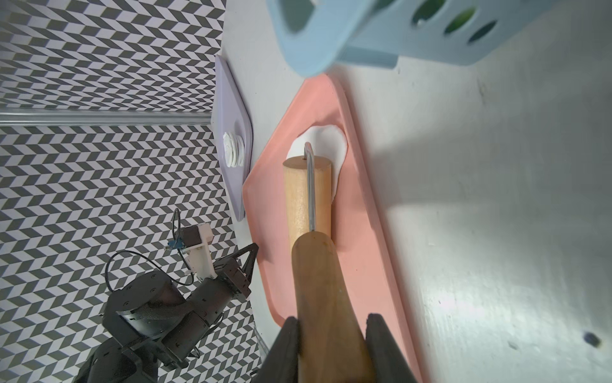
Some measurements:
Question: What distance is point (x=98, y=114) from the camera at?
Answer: It's about 60.4 cm away.

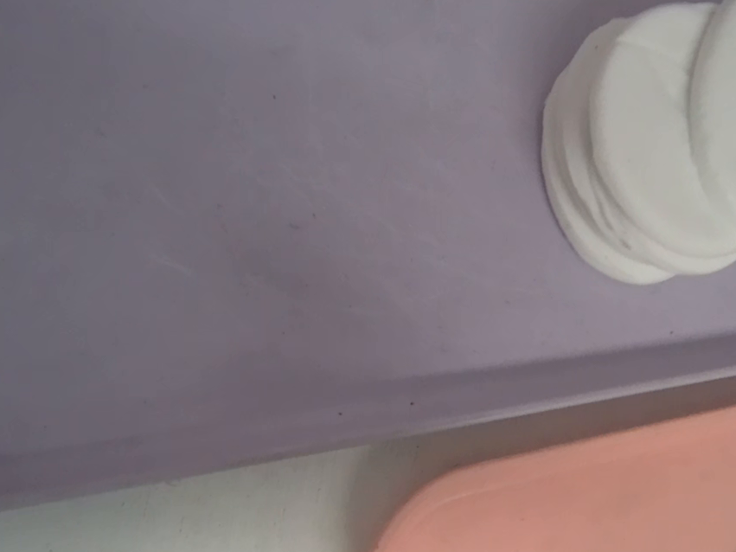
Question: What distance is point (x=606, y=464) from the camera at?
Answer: It's about 17.1 cm away.

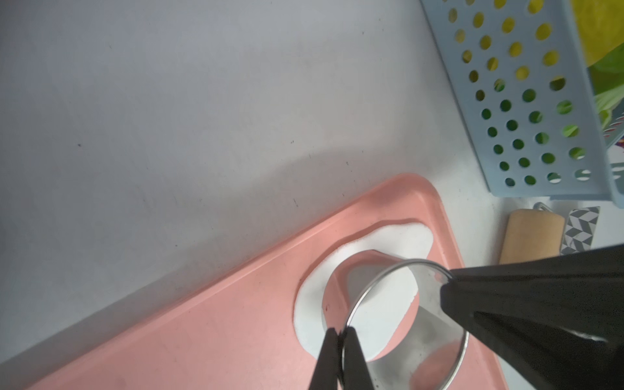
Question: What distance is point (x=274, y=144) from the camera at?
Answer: It's about 14.8 cm away.

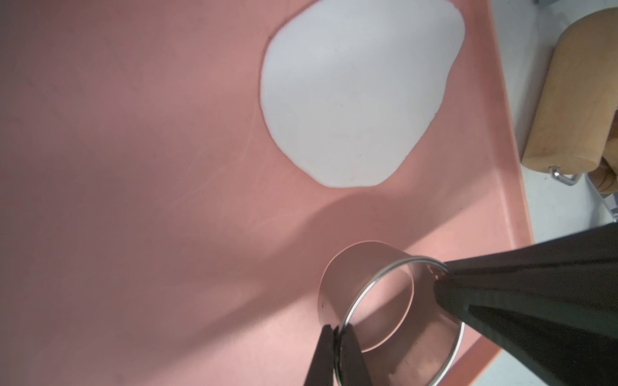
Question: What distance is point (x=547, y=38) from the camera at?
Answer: It's about 17.6 cm away.

